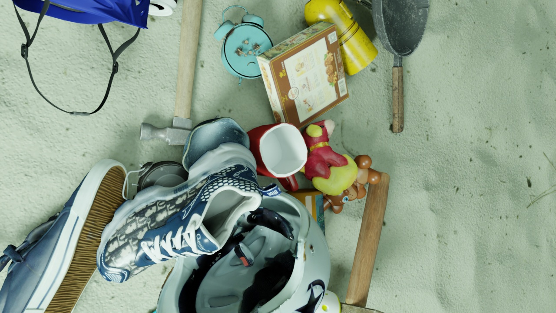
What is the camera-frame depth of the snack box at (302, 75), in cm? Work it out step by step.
Edge pixels: (293, 35), (317, 117)
Actual size across the view ≈ 14.7 cm
Apparent size = sqrt((317 - 293)^2 + (117 - 35)^2) = 85 px
Focal length ≈ 400 px
Distance from the camera = focal length * actual size / apparent size = 400 * 14.7 / 85 = 69.2 cm
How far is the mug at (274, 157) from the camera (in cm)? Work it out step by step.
Edge pixels: (286, 122), (286, 189)
Actual size across the view ≈ 11.2 cm
Apparent size = 189 - 122 = 67 px
Distance from the camera = focal length * actual size / apparent size = 400 * 11.2 / 67 = 66.9 cm
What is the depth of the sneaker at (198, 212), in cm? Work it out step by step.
Edge pixels: (98, 268), (256, 176)
Actual size across the view ≈ 25.2 cm
Apparent size = sqrt((256 - 98)^2 + (268 - 176)^2) = 183 px
Distance from the camera = focal length * actual size / apparent size = 400 * 25.2 / 183 = 55.1 cm
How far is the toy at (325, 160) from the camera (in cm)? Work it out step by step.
Edge pixels: (328, 119), (328, 195)
Actual size across the view ≈ 13.3 cm
Apparent size = 195 - 119 = 76 px
Distance from the camera = focal length * actual size / apparent size = 400 * 13.3 / 76 = 70.0 cm
